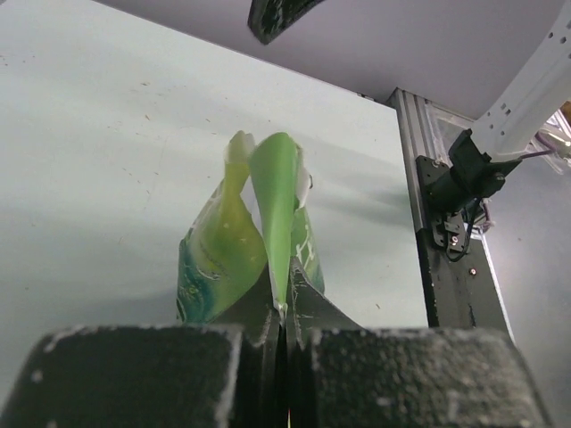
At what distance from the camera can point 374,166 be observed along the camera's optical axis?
0.610 metres

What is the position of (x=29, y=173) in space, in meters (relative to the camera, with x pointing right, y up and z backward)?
(-0.301, 0.053, -0.399)

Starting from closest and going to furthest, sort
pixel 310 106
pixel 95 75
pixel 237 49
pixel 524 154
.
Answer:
pixel 524 154, pixel 95 75, pixel 310 106, pixel 237 49

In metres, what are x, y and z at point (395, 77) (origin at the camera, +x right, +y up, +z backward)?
(0.234, 0.313, -0.763)

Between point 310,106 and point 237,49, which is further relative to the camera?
point 237,49

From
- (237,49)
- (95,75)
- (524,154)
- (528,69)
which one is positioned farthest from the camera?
(237,49)

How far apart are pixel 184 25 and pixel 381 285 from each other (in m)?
0.624

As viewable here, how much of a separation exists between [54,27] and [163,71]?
176mm

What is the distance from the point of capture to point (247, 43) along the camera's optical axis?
28.19 inches

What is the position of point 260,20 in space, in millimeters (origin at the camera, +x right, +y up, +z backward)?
(-11, 78, -135)

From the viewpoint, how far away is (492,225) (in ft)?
2.029

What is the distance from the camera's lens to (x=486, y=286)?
21.11 inches

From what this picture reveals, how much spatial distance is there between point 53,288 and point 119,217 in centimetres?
10.2

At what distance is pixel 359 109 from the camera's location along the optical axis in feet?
2.271

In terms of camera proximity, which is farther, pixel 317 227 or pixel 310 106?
pixel 310 106

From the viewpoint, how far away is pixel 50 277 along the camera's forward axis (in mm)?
347

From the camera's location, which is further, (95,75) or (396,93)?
(396,93)

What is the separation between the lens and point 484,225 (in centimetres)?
61.4

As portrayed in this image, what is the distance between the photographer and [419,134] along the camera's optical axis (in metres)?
0.710

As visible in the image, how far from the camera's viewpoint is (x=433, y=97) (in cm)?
79.9

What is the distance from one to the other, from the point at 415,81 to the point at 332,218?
451 millimetres

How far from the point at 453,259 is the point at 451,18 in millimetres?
466

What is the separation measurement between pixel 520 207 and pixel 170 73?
27.46 inches
